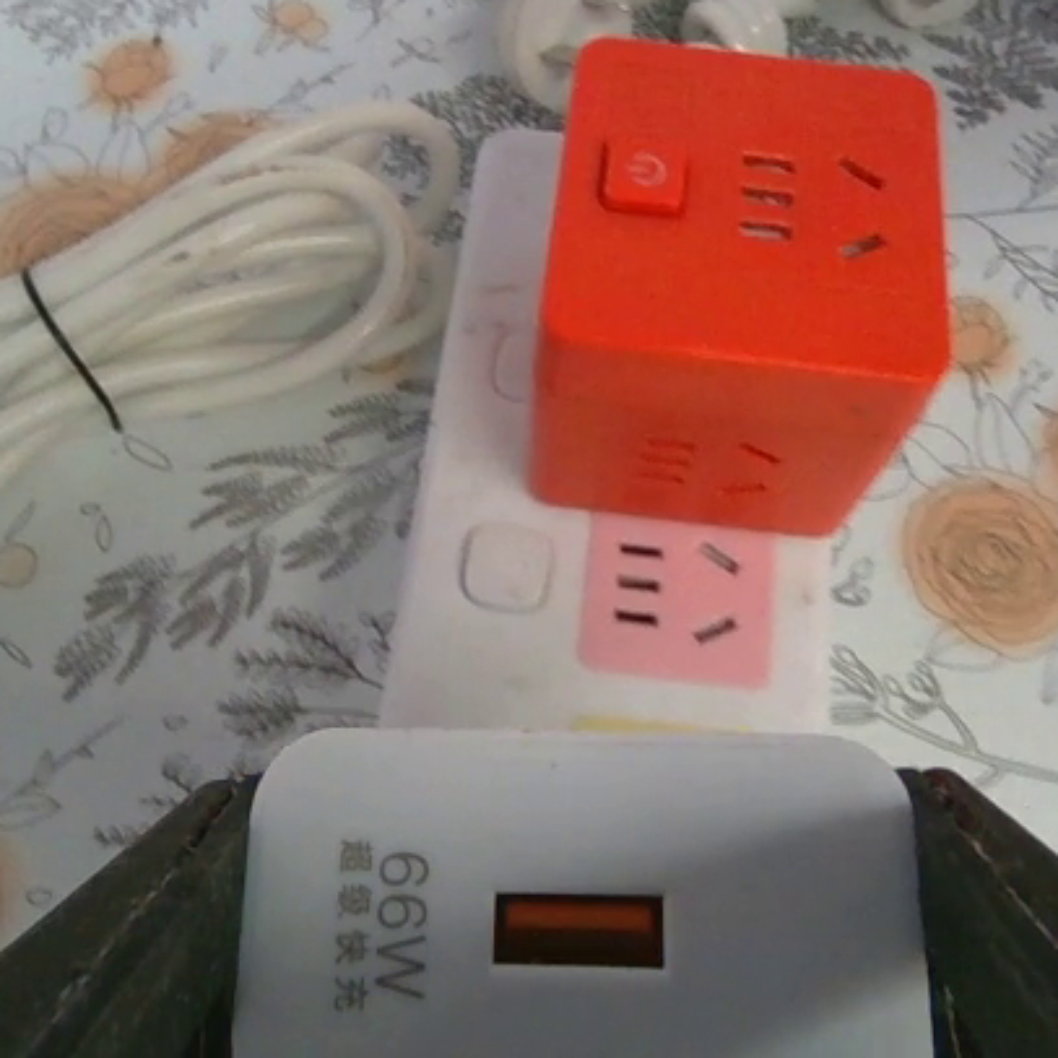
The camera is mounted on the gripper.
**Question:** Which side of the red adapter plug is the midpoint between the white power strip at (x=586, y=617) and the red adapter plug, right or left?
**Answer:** Left

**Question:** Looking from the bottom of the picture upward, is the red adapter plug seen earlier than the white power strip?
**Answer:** No

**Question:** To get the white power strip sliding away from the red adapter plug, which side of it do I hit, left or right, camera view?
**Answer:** Right

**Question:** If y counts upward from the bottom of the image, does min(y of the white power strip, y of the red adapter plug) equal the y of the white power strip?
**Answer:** Yes

